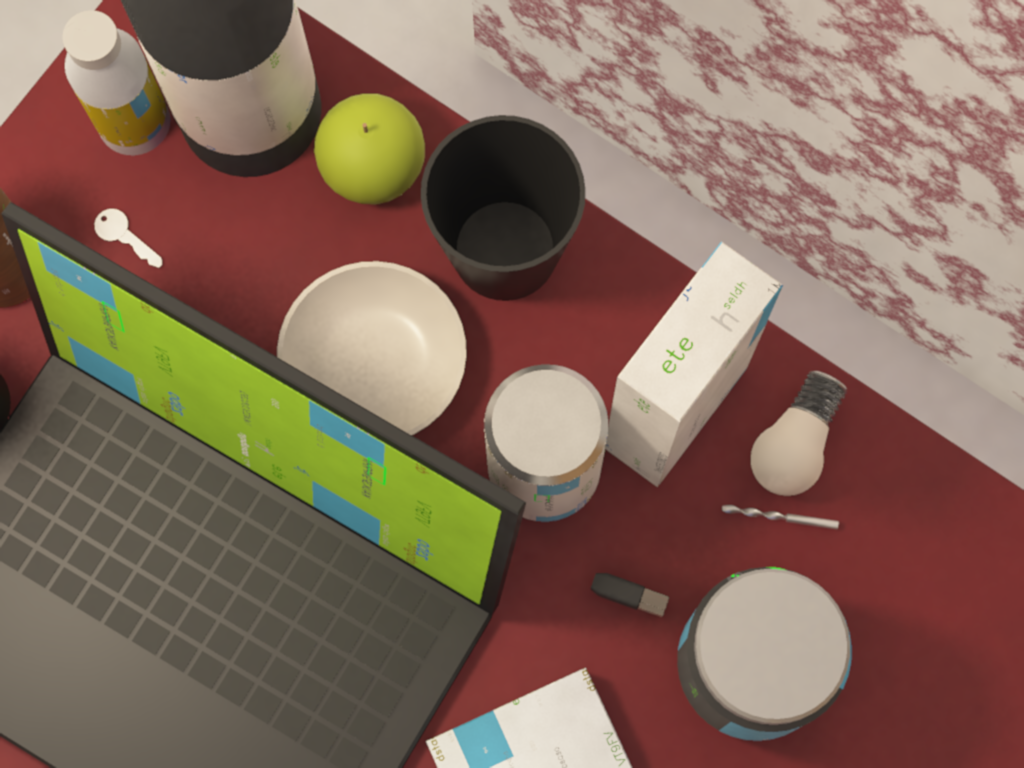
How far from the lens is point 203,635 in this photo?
45.40 inches

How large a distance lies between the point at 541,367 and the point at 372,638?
196mm

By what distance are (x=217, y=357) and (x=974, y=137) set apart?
0.779m

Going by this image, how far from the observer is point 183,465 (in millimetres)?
1177

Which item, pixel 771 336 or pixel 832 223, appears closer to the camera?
pixel 771 336

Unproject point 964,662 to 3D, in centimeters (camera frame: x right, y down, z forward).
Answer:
(26.1, 16.0, 116.0)

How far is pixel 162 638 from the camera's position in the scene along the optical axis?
115.3 centimetres

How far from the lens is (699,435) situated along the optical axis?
1.192 meters

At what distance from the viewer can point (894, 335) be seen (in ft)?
6.804

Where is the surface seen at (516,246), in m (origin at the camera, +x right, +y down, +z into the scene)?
(0.003, -0.083, 1.216)

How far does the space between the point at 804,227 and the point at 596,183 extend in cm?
24.5

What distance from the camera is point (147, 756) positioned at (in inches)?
44.81

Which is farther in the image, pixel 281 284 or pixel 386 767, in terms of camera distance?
pixel 281 284

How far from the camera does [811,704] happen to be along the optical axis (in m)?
1.059

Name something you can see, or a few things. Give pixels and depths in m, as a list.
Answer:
- cup (503, 203): 1.223 m
- key (122, 234): 1.220 m

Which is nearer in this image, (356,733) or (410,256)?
(356,733)

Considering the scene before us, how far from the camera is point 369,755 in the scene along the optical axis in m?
1.138

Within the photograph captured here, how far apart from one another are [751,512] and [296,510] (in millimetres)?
265
